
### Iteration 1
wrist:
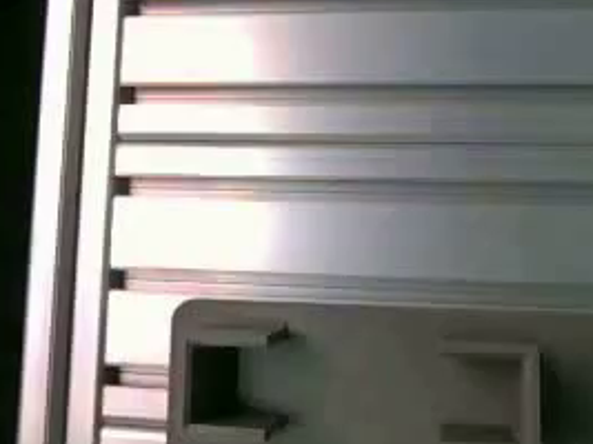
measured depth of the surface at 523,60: 353 millimetres
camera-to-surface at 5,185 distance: 1154 millimetres
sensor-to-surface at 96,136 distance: 364 millimetres

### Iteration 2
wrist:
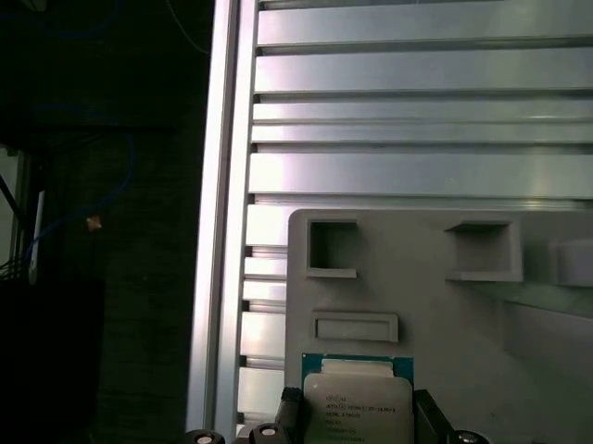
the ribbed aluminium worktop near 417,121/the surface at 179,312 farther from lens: the surface at 179,312

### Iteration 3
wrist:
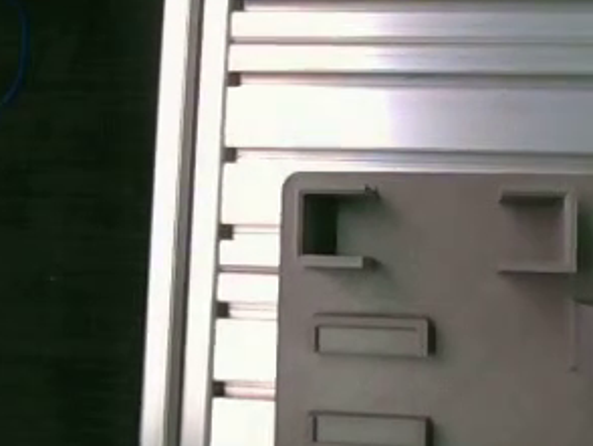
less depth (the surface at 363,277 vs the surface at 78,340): the surface at 363,277
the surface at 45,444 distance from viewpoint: 1312 millimetres
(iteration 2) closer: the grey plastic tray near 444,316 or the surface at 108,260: the grey plastic tray near 444,316

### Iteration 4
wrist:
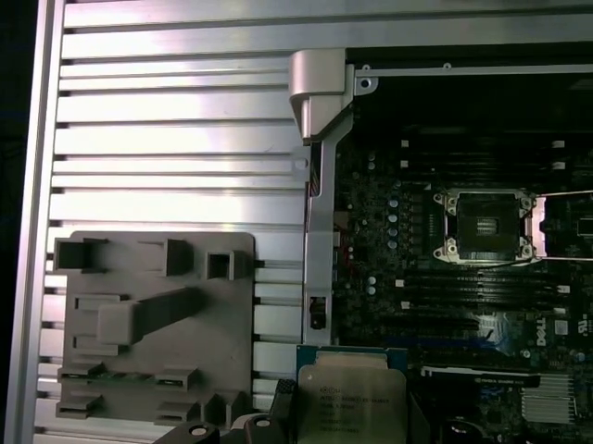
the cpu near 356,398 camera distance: 131 millimetres

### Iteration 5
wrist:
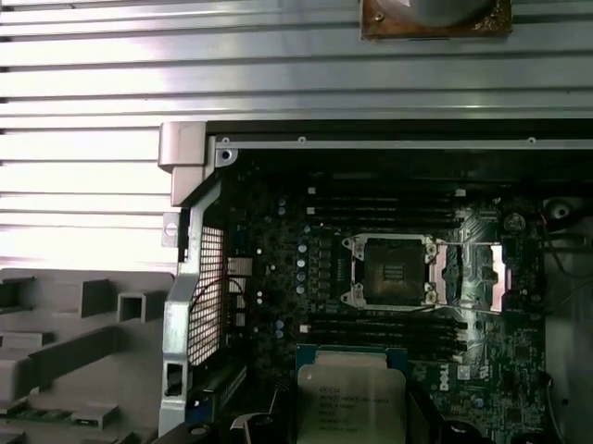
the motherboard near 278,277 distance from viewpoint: 373 millimetres
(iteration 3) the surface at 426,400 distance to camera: 383 millimetres
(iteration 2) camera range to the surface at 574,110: 256 millimetres
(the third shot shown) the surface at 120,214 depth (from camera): 1306 millimetres
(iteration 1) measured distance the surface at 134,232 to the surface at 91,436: 84 millimetres
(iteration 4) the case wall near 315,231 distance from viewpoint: 225 millimetres
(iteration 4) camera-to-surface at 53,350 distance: 421 millimetres
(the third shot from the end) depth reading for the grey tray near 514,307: 376 millimetres
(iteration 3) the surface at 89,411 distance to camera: 1298 millimetres
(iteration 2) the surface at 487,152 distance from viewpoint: 261 millimetres
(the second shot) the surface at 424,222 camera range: 253 millimetres
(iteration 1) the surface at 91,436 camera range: 366 millimetres
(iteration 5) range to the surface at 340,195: 371 millimetres
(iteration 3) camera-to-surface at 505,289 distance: 378 millimetres
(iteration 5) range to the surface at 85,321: 410 millimetres
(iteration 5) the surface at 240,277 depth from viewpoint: 351 millimetres
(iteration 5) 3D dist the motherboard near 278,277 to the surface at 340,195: 104 millimetres
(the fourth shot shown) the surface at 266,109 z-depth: 412 millimetres
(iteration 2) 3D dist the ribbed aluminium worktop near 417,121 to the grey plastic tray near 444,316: 140 millimetres
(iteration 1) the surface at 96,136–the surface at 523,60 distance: 178 millimetres
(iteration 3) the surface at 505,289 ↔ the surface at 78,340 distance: 1045 millimetres
